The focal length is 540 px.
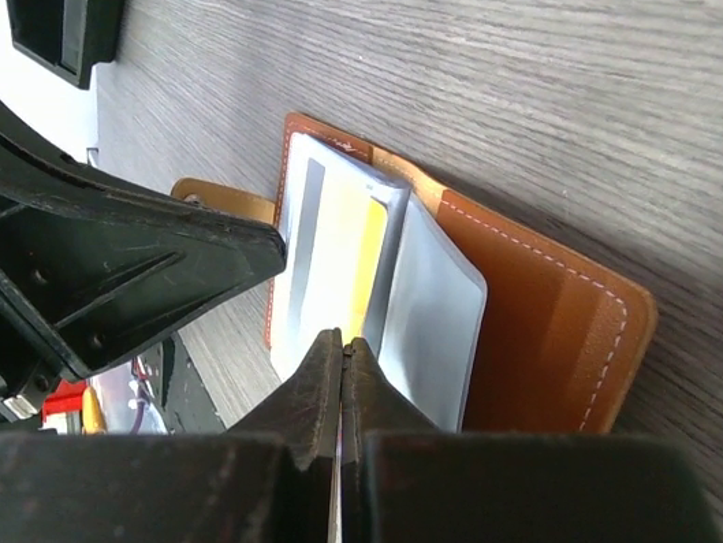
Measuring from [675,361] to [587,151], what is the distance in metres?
0.04

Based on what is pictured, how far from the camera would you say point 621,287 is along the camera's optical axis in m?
0.10

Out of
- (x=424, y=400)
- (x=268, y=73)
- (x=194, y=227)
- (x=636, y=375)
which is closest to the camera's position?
(x=636, y=375)

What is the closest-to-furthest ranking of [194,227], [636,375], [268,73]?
[636,375] → [194,227] → [268,73]

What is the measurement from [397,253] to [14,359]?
13.0cm

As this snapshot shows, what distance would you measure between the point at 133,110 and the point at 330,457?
44.2cm

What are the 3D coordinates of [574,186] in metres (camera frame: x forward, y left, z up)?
(0.109, -0.043, 0.017)

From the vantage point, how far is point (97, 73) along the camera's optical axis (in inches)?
22.17

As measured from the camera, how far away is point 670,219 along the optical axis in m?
0.09

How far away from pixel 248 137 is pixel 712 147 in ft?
0.65

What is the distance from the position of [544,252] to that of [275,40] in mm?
155

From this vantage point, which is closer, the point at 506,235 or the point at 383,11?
the point at 506,235

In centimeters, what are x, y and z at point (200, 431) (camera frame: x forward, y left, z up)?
(36.3, 11.1, -11.0)

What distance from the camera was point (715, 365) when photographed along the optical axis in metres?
0.09

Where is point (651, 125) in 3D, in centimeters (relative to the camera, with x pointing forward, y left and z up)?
(9.5, -5.1, 2.6)

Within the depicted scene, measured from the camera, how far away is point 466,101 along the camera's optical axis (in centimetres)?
13.2

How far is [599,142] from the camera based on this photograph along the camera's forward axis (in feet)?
0.34

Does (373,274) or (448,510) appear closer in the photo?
(448,510)

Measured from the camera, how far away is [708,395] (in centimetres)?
9.1

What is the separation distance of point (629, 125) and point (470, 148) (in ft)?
0.13

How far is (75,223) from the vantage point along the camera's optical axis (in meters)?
0.17

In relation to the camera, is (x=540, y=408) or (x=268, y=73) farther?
(x=268, y=73)

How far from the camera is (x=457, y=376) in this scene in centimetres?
12.0
